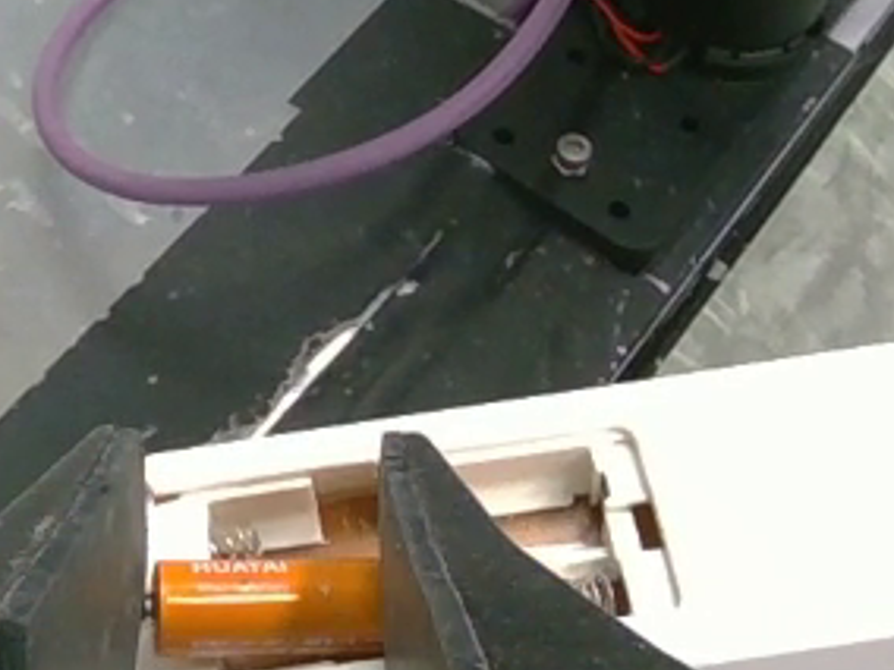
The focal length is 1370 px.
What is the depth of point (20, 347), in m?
0.365
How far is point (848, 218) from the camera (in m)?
0.404
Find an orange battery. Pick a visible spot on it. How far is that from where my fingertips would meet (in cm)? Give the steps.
Where the fingertips would meet: at (255, 467), depth ≈ 14.9 cm
Orange battery: at (240, 608), depth ≈ 14.4 cm
Forward = object depth − fingertip depth = 14.4 − 14.9 = -0.5 cm
Right of the fingertips ≈ -0.1 cm
Down from the fingertips ≈ 1.4 cm
Straight-line distance = √(forward² + right² + down²) = √((-0.5)² + (-0.1)² + 1.4²) = 1.5 cm
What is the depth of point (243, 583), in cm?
14.5
